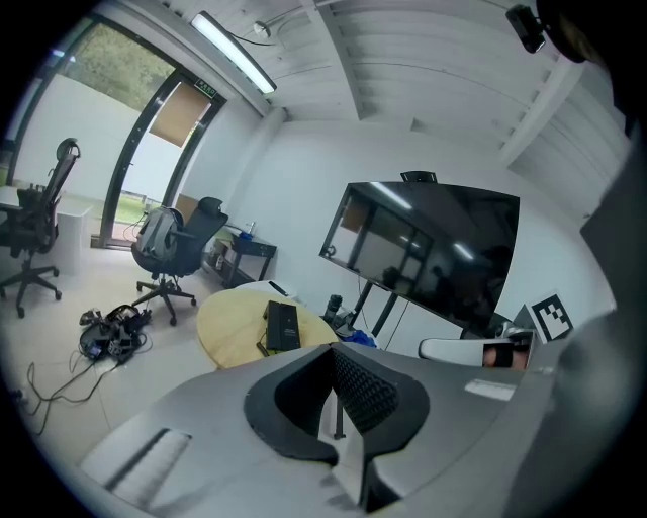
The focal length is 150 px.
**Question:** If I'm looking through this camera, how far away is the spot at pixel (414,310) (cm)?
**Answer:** Approx. 107.4 centimeters.

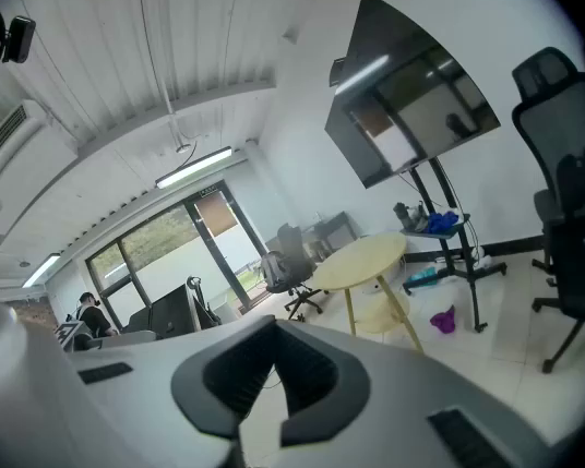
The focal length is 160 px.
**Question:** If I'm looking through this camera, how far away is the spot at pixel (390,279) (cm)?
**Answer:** Approx. 149.6 centimeters.

